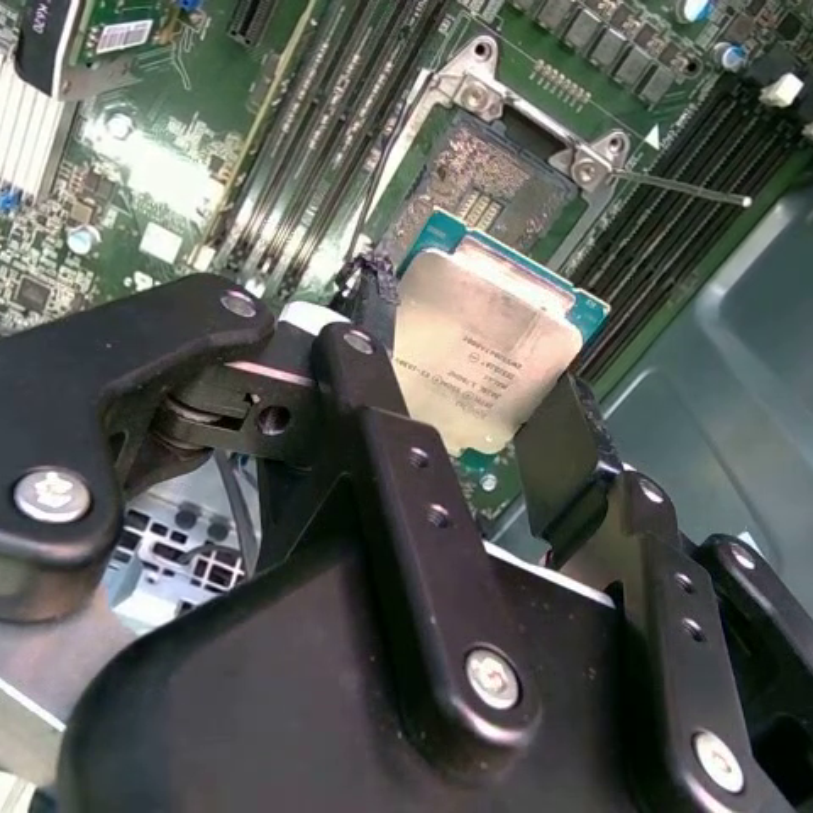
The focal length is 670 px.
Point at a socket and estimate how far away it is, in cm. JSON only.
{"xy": [500, 166], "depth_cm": 23.5}
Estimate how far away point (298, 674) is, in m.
0.06
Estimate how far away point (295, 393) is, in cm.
10.7
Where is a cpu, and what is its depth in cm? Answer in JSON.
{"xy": [483, 344], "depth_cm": 15.0}
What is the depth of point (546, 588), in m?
0.09
